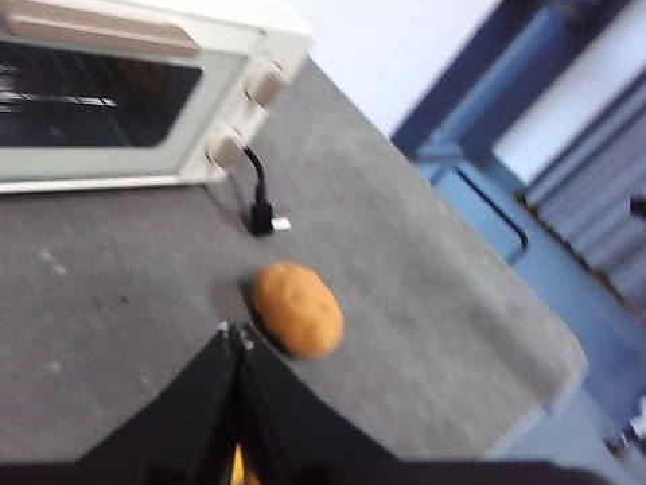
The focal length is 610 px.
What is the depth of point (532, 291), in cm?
86.1
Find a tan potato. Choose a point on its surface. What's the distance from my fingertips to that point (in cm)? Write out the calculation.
Where the fingertips would meet: at (241, 368), depth ≈ 12.3 cm
Tan potato: at (299, 309), depth ≈ 50.9 cm
Ahead = object depth − fingertip depth = 50.9 − 12.3 = 38.6 cm
Right of the fingertips ≈ 5.2 cm
Down from the fingertips ≈ 4.3 cm
Straight-line distance = √(ahead² + right² + down²) = √(38.6² + 5.2² + 4.3²) = 39.2 cm
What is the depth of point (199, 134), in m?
0.54
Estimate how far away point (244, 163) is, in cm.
72.1
